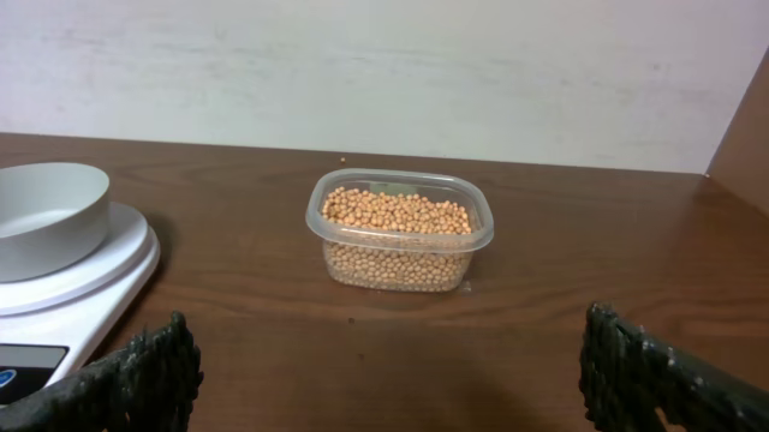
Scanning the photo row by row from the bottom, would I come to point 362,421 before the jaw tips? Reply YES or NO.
YES

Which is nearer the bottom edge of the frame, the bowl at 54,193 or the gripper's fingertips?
The gripper's fingertips

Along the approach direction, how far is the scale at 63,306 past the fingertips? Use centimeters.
Approximately 15.5 cm

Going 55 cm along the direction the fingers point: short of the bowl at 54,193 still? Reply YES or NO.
NO

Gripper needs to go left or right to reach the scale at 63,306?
Left

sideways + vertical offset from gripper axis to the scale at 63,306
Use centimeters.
Left: 23.3 cm and down: 10.7 cm

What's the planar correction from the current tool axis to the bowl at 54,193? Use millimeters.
Left: 286 mm and down: 52 mm

